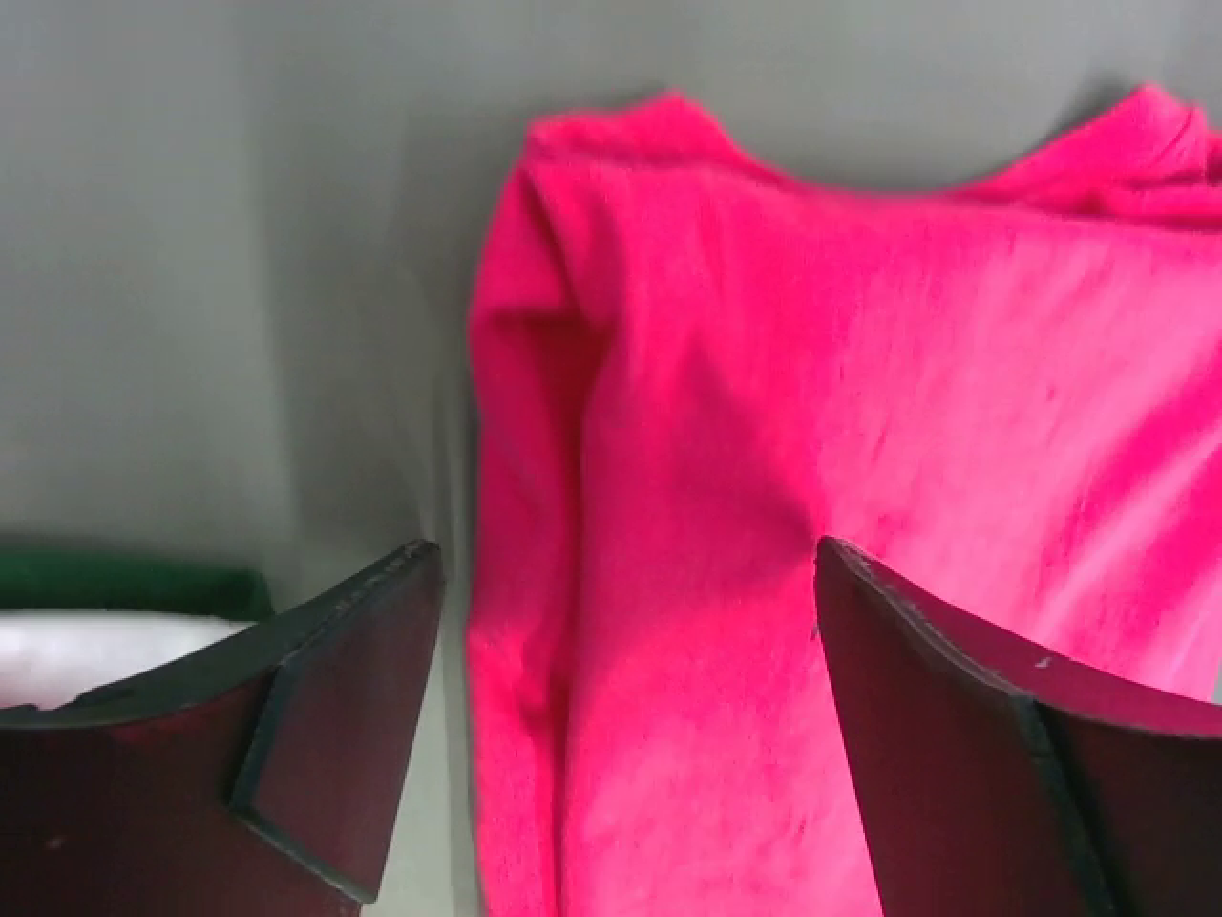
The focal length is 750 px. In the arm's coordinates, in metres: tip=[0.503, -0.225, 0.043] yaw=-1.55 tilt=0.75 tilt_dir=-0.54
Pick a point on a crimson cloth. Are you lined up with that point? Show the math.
Crimson cloth: pixel (739, 362)
Spot straight below the gripper: (625, 555)
Gap right in the image ≈ 0.013 m
Gap up in the image ≈ 0.041 m
Image right, in the arm's axes = (cos(yaw), sin(yaw)) = (cos(-1.55), sin(-1.55)) = (0.021, -1.000)
Image up, in the arm's axes = (-sin(yaw), cos(yaw)) = (1.000, 0.021)
Move = gap right * image right + gap up * image up = 0.013 * (0.021, -1.000) + 0.041 * (1.000, 0.021) = (0.041, -0.012) m
Goal = tip + move = (0.503, -0.225) + (0.041, -0.012) = (0.544, -0.237) m
Distance to move = sqrt(0.041^2 + (-0.012)^2) = 0.043 m
Lined up (within 0.02 m)? 0.043 >= 0.02, so no
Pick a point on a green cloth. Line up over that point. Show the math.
Green cloth: pixel (41, 577)
Spot straight below the gripper: (625, 555)
Gap right in the image ≈ -0.100 m
Gap up in the image ≈ 0.007 m (as if seen from straight overhead; perspective puts the point's pixel below the landing spot)
Image right, in the arm's axes = (cos(yaw), sin(yaw)) = (cos(-1.55), sin(-1.55)) = (0.021, -1.000)
Image up, in the arm's axes = (-sin(yaw), cos(yaw)) = (1.000, 0.021)
Move = gap right * image right + gap up * image up = -0.100 * (0.021, -1.000) + 0.007 * (1.000, 0.021) = (0.005, 0.100) m
Goal = tip + move = (0.503, -0.225) + (0.005, 0.100) = (0.508, -0.125) m
Distance to move = sqrt(0.005^2 + 0.100^2) = 0.100 m
Lined up before moving (within 0.02 m)? 0.100 >= 0.02, so no
